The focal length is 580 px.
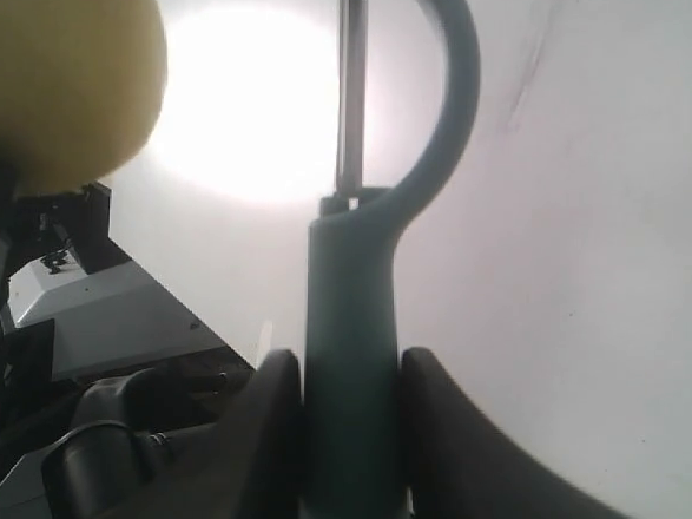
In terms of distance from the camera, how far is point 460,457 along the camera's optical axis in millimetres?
80

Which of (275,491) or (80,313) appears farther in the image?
(80,313)

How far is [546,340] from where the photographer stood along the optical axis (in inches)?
10.78

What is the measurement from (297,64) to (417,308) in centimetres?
23.6

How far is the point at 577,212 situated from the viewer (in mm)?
262

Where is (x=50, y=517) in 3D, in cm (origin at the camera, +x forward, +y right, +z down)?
(33.7, -16.8, 14.6)

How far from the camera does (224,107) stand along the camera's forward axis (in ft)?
1.904

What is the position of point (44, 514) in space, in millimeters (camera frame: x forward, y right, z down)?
(338, -172, 145)

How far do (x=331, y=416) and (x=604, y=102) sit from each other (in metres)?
0.213

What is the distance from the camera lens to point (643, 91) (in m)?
0.240

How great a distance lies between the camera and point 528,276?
0.282m

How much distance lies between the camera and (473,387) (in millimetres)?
308

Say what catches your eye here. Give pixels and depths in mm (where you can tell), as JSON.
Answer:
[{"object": "lemon", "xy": [61, 78]}, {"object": "peeler", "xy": [356, 373], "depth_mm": 103}]

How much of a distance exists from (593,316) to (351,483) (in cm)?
19.1

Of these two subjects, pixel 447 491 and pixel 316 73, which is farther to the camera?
pixel 316 73

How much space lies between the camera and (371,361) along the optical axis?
104mm

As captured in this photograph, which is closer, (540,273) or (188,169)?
(540,273)

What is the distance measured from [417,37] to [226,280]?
1.005 ft
